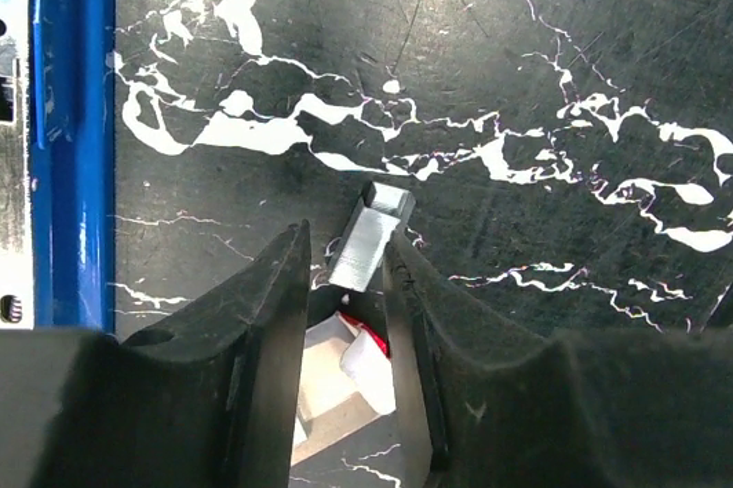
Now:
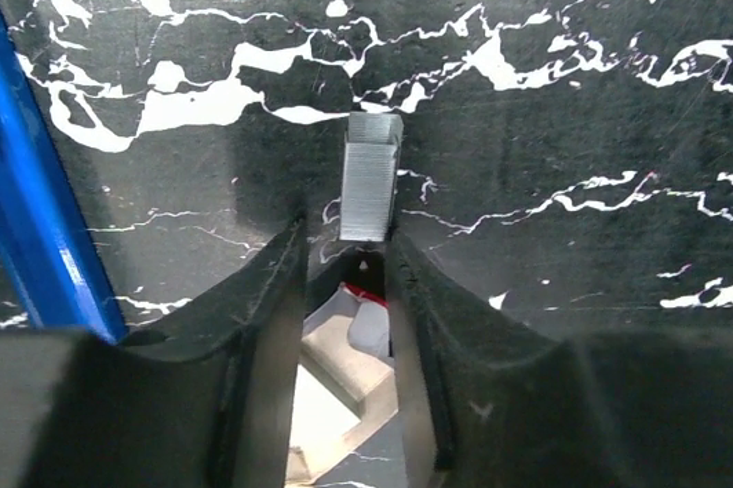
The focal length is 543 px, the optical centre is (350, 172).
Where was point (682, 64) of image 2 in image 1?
[623, 191]
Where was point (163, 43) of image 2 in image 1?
[244, 76]
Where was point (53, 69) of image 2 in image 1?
[140, 72]
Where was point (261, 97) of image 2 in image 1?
[309, 139]
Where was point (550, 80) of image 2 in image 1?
[531, 180]
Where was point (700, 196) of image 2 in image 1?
[613, 294]
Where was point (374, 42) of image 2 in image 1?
[411, 119]
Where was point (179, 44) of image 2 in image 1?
[257, 80]
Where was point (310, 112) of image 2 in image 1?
[345, 161]
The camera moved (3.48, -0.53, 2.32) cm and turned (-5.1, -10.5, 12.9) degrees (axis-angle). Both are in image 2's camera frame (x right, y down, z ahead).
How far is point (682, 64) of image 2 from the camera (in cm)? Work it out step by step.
Match in image 1: (623, 191)
Lens distortion: small
With the camera's turn undone = (623, 191) rotated by (5.1, 10.5, -12.9) degrees = (755, 61)
Parallax in x = 755 − 682 = 73 px
Pixels from centre = 755 − 350 = 405 px
Depth = (focal length × move right − pixels from centre × move ahead) ÷ parallax = (543 × 3.48 − 405 × 2.32) ÷ 73 = (1889.64 − 939.6) ÷ 73 = 950.04 ÷ 73 = 13.0 cm
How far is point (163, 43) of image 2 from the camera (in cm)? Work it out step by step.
Match in image 1: (244, 76)
Lens distortion: small
With the camera's turn undone = (244, 76) rotated by (5.1, 10.5, -12.9) degrees = (319, 43)
Parallax in x = 319 − 163 = 156 px
Pixels from centre = 319 − 350 = -31 px
Depth = (focal length × move right − pixels from centre × move ahead) ÷ parallax = (543 × 3.48 − (-31) × 2.32) ÷ 156 = (1889.64 − (-71.92)) ÷ 156 = 1961.56 ÷ 156 = 12.6 cm
